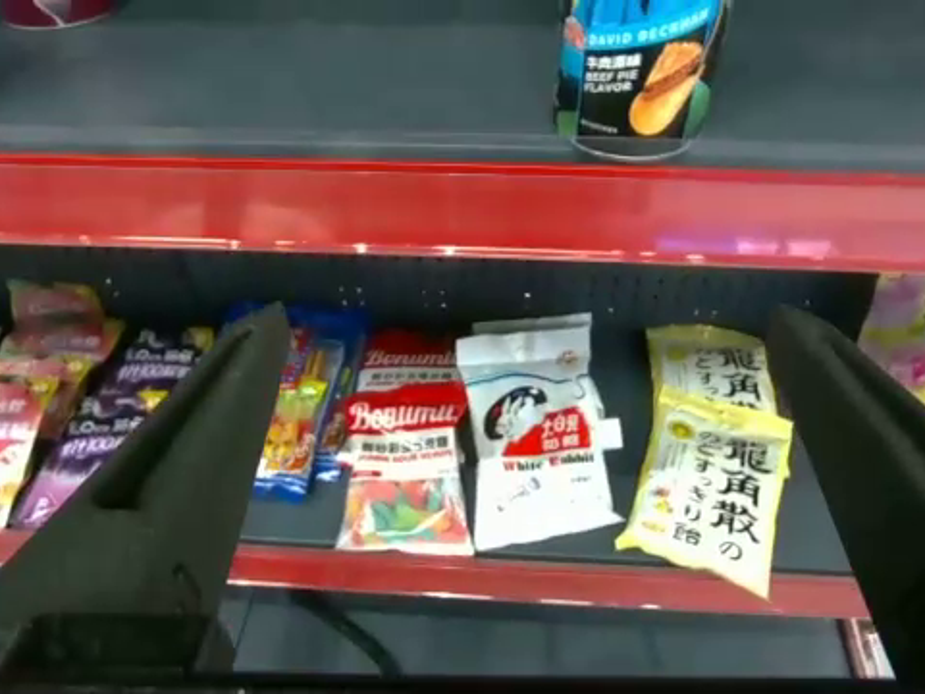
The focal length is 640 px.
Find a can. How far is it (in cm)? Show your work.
Pixel: (640, 45)
Edges: (557, 80), (712, 80)
Span in pixels = 712 - 557 = 155 px
Physical span ≈ 6.1 cm
Depth = focal length * physical span / span in pixels = 640 * 6.1 / 155 = 25.2 cm
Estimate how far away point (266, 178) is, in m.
0.277
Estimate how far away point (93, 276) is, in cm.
77.4
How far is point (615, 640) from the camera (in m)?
0.927
